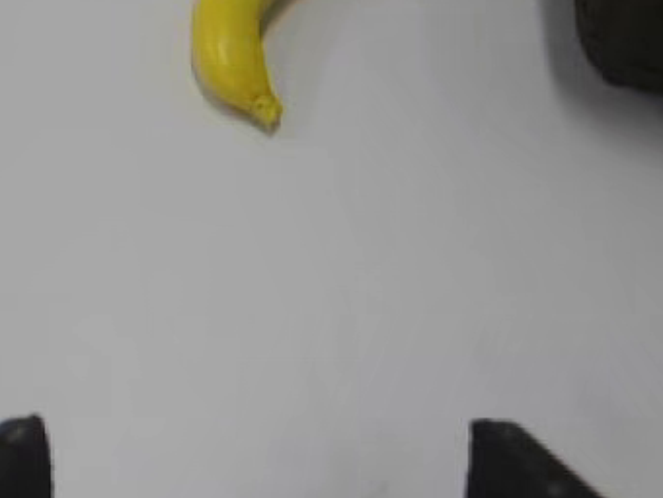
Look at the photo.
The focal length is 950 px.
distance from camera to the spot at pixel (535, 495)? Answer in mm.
about 99 mm

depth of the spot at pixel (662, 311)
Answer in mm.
about 419 mm

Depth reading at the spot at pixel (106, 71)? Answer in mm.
about 456 mm

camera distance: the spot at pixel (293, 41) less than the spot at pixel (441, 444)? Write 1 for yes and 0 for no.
0

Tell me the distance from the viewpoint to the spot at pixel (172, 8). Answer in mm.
about 491 mm

